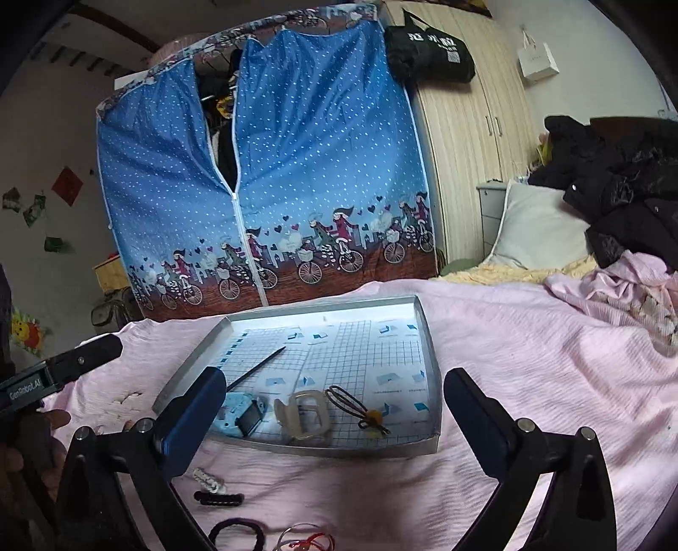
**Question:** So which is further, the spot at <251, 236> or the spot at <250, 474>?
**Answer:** The spot at <251, 236>.

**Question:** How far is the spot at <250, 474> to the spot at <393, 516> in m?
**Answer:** 0.139 m.

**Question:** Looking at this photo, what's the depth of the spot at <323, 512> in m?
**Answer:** 0.157 m.

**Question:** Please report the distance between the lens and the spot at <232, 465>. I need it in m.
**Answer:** 0.212 m.

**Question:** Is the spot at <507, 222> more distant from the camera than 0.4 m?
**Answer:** Yep.

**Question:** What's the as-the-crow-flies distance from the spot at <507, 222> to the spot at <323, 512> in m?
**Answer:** 0.805 m.

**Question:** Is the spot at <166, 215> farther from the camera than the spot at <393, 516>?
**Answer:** Yep.

